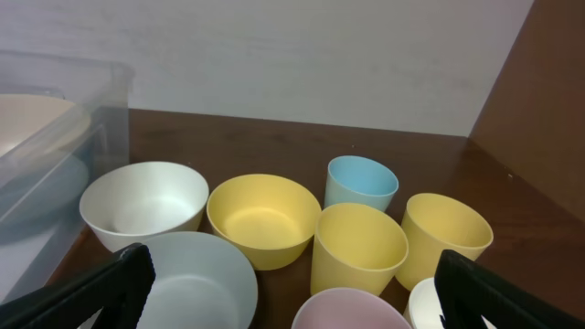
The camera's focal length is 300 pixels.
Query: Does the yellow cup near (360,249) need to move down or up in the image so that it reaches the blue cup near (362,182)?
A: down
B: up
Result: B
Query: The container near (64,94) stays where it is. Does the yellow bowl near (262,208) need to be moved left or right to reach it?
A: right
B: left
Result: B
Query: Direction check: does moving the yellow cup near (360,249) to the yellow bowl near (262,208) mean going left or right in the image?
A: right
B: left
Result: B
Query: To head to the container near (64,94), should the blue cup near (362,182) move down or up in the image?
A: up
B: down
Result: A
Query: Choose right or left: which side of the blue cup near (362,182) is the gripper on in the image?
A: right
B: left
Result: B
